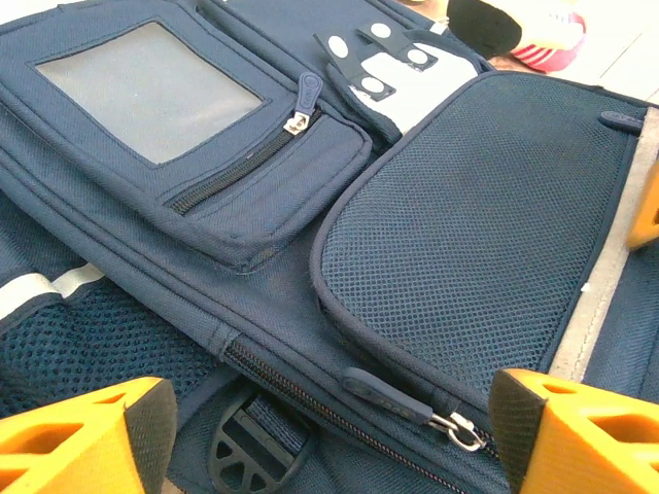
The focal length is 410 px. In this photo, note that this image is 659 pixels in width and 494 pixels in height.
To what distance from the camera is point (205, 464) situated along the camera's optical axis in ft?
0.41

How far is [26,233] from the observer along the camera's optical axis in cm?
15.5

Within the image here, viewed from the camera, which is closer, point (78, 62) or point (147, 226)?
point (147, 226)

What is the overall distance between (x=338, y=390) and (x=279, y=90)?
0.519 feet

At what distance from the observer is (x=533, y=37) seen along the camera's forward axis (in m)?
0.45

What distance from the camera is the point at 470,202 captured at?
0.15m

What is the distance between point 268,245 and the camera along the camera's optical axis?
14.5cm

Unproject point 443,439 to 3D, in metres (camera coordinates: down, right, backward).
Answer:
(0.054, 0.033, -0.112)

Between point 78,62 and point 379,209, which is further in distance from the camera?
point 78,62

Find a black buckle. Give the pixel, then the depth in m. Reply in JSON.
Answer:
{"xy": [252, 453], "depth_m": 0.124}

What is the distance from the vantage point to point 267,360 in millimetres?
123

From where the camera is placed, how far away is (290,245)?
155 millimetres

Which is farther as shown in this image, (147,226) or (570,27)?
(570,27)

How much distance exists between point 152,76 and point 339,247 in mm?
135

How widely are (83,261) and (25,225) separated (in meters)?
0.03

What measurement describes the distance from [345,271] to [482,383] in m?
0.05

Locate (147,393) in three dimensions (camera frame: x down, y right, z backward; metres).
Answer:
(0.030, -0.036, -0.082)

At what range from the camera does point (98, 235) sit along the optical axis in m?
0.14
